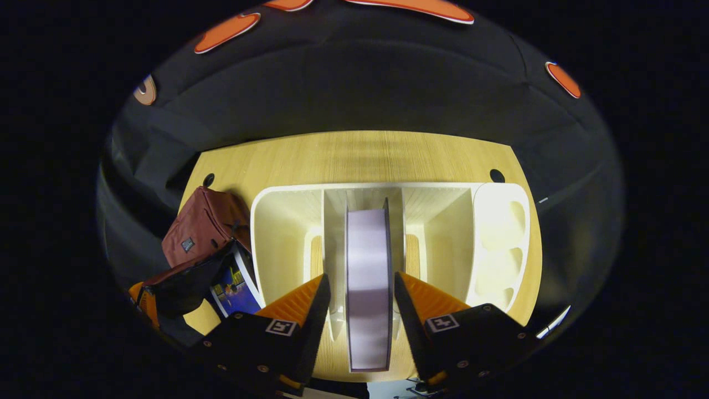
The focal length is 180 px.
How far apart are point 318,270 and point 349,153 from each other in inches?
12.29

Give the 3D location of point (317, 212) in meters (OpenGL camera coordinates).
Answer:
(-0.054, -0.013, -0.246)

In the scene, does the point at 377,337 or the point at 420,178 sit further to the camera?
the point at 420,178

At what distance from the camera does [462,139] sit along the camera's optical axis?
43.0cm

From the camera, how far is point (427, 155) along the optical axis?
0.415 m

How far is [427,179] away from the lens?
0.390 meters

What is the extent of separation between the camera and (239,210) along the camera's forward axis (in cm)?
34.1

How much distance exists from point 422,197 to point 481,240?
9.4 centimetres

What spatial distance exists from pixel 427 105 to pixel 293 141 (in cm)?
35.9

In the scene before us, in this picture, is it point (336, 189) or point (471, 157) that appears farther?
point (471, 157)

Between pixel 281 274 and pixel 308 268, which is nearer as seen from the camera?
pixel 281 274

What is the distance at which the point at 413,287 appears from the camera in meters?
0.111

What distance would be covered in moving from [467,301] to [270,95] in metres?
0.458

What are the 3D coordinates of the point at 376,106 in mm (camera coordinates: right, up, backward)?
(40, 217, -295)

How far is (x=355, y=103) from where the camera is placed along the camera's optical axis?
284mm

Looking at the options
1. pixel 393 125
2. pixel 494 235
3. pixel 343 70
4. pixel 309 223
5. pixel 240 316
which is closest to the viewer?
pixel 240 316

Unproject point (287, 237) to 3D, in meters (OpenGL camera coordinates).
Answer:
(-0.111, -0.062, -0.270)

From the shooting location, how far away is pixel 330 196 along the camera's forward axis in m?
0.191

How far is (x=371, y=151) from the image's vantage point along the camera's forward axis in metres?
0.425

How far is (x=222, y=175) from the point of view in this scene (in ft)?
1.379

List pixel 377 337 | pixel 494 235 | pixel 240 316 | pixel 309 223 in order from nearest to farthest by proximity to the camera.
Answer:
pixel 240 316
pixel 377 337
pixel 494 235
pixel 309 223

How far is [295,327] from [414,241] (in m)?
0.295

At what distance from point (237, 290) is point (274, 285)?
0.139 meters
